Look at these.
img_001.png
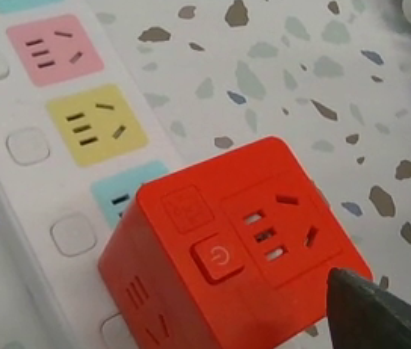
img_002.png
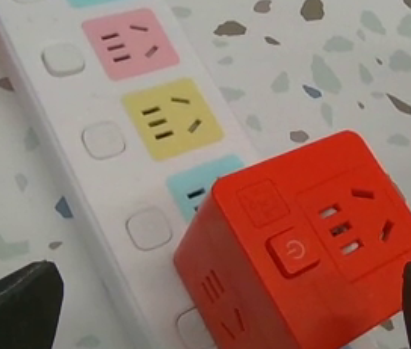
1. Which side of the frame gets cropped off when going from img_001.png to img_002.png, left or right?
right
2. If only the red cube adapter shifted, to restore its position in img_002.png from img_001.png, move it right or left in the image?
right
